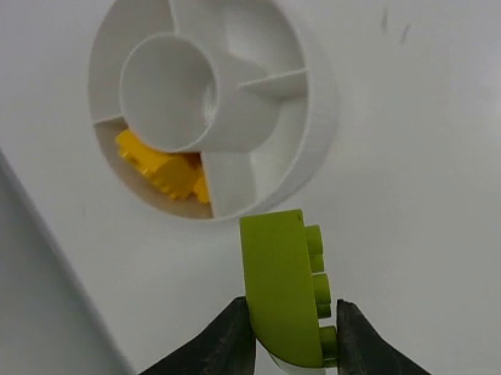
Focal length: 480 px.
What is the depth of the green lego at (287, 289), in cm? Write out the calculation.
Actual size ≈ 4.4 cm
Endpoints: (276, 212), (298, 366)
Apparent size = √((298 - 276)² + (366 - 212)²) = 156 px
Depth = focal length · actual size / apparent size = 480 · 4.4 / 156 = 13.5 cm
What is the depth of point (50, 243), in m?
0.450
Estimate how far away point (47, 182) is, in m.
0.433
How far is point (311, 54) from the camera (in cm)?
26.5
